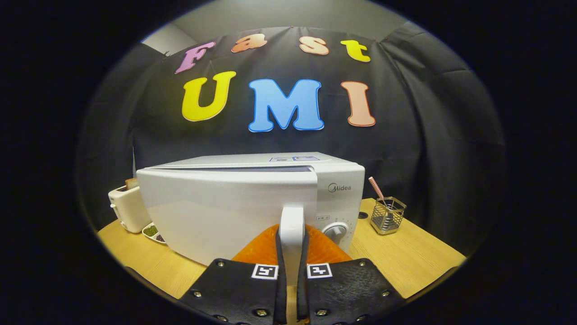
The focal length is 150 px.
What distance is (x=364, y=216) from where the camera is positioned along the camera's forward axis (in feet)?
1.46

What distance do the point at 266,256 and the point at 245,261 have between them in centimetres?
1.5

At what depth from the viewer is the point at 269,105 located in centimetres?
57.2

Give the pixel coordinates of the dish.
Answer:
(153,232)

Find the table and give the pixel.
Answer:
(405,257)

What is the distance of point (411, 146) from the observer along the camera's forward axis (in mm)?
550

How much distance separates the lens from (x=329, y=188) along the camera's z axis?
183 mm

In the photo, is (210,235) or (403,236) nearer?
(210,235)

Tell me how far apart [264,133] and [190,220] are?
49.9cm

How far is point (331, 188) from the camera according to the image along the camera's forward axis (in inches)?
7.19

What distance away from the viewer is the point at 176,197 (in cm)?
14.8

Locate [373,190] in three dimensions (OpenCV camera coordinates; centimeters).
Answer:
(38.5, 12.1, 61.8)

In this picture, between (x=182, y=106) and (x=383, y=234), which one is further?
(x=182, y=106)

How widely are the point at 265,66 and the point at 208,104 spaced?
0.35m

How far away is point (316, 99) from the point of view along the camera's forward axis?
0.58 meters

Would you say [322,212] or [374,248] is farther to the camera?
[374,248]

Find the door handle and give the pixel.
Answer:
(291,225)

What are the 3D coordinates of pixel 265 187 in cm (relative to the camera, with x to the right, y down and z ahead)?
(-2.7, 2.2, 14.4)

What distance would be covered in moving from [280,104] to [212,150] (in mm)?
382

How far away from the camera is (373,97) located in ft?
1.90
